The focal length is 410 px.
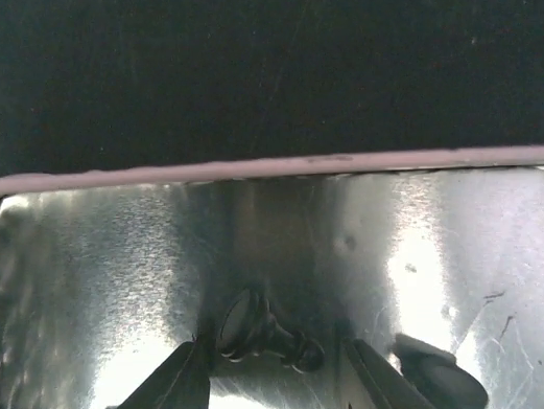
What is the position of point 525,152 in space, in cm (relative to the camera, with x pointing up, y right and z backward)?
(1.2, 6.0, -9.8)

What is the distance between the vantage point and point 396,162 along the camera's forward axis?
0.098 m

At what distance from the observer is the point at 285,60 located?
0.322 feet

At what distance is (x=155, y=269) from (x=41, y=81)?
0.054 metres

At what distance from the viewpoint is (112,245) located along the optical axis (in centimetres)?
9.8

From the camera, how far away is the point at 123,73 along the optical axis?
0.323 ft

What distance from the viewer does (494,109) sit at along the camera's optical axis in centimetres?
9.8

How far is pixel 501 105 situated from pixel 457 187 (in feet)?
0.073

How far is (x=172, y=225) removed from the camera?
3.85 inches

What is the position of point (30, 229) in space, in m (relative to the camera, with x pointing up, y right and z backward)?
(-0.006, -0.059, -0.098)

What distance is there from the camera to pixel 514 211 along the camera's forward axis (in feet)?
0.316

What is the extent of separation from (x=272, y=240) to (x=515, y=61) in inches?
2.78

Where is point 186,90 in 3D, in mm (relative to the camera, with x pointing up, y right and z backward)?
(27, -21, -98)

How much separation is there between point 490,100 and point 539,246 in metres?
0.036

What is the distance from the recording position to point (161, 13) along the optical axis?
0.321 feet

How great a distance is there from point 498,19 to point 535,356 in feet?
0.264

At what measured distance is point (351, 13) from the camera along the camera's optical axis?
0.097 metres

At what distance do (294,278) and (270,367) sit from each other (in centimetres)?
2.3
